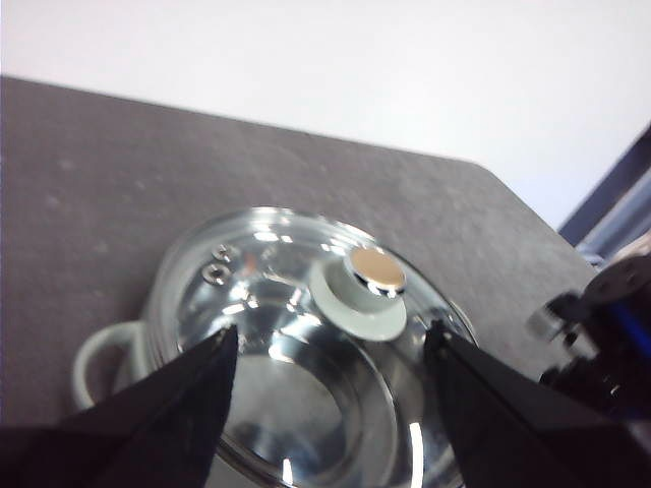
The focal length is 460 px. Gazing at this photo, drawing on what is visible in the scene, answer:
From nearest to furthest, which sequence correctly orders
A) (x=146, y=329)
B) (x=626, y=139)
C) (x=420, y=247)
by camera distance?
1. (x=146, y=329)
2. (x=420, y=247)
3. (x=626, y=139)

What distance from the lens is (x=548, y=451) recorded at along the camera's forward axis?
6.0cm

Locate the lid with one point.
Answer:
[254,356]

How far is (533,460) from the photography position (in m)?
0.06

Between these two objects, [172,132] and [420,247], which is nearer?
[172,132]

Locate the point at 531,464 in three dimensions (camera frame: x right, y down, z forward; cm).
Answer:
(2.8, 3.1, 6.5)

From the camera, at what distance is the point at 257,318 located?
1.271 ft

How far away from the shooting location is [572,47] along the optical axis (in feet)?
3.40

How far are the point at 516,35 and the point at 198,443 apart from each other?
3.479 feet

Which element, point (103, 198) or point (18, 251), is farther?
point (103, 198)

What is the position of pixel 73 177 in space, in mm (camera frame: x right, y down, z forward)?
(-292, -76, 523)

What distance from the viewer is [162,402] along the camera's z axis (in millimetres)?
75

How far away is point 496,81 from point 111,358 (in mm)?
956

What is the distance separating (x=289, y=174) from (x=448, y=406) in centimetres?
66.6

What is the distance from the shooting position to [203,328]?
1.058 ft

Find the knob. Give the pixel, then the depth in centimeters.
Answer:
[365, 289], 27.5 centimeters

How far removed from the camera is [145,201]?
0.54 meters

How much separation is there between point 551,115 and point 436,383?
1254 mm

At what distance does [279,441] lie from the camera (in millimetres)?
357
